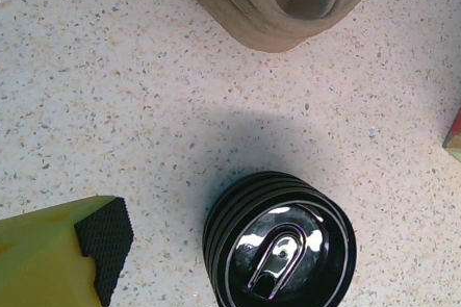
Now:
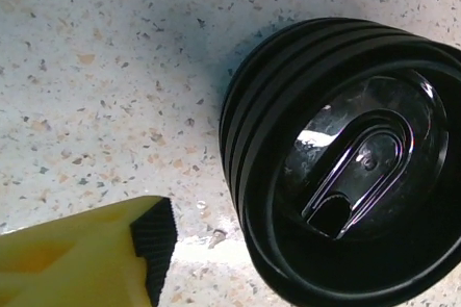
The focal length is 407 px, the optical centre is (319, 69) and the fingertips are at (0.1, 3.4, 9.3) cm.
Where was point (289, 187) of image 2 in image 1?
[240, 272]
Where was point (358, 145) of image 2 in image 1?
[275, 244]
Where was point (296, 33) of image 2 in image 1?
[239, 187]
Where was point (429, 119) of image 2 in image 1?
[313, 225]
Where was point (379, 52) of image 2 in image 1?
[279, 197]
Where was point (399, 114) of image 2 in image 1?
[296, 225]
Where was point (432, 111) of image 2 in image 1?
[314, 220]
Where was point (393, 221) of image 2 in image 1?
[302, 286]
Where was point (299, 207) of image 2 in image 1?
[246, 283]
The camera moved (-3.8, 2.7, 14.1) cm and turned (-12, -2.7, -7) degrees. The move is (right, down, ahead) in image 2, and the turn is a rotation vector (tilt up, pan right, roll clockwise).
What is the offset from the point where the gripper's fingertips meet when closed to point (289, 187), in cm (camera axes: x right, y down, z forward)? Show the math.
Same point in image 1: (240, 272)
Lens distortion: small
Without the rotation = (240, 272) rotated by (12, 2.7, 7) degrees = (248, 164)
Shift in x = 248 - 289 = -41 px
Pixels from centre = 248 - 319 = -71 px
Depth = (focal length * move right - pixels from centre * move ahead) / shift = (407 * (-3.8) - (-71) * 14.1) / (-41) = (-1546.6 - (-1001.1)) / (-41) = -545.5 / (-41) = 13.3 cm
Right of the camera = (x - centre x) * depth / focal length = (289 - 319) * 13.3 / 407 = -1.0 cm
Down from the camera = (y - centre y) * depth / focal length = (187 - 69) * 13.3 / 407 = 3.9 cm
Offset = (right, down, depth) - fingertips = (-1.0, 3.9, 13.3) - (0.1, 3.4, 9.3) = (-1.1, 0.5, 4.0) cm
If I closed now, would that point be between the fingertips? no
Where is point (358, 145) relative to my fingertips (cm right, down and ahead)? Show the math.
Same point in image 1: (275, 244)
Lens distortion: small
Without the rotation = (275, 244) rotated by (12, 2.7, 7) degrees = (282, 145)
Shift in x = 282 - 358 = -76 px
Pixels from centre = 282 - 319 = -37 px
Depth = (focal length * move right - pixels from centre * move ahead) / shift = (407 * (-3.8) - (-37) * 14.1) / (-76) = (-1546.6 - (-521.7)) / (-76) = -1024.9 / (-76) = 13.5 cm
Right of the camera = (x - centre x) * depth / focal length = (358 - 319) * 13.5 / 407 = 1.3 cm
Down from the camera = (y - centre y) * depth / focal length = (145 - 69) * 13.5 / 407 = 2.5 cm
Offset = (right, down, depth) - fingertips = (1.3, 2.5, 13.5) - (0.1, 3.4, 9.3) = (1.2, -0.9, 4.2) cm
If I closed now, would that point be between the fingertips? no
